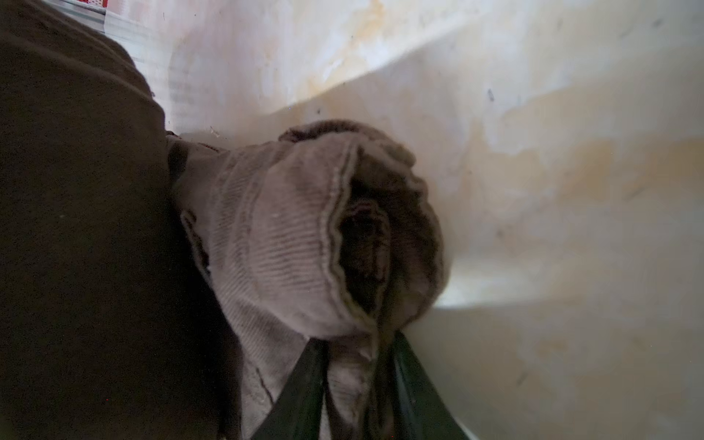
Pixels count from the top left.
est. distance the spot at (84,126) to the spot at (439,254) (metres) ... 0.13
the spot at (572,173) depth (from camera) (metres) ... 0.06
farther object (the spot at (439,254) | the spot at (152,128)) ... spot at (152,128)
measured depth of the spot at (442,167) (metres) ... 0.08
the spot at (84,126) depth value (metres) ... 0.09
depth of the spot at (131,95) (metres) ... 0.11
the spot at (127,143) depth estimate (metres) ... 0.10
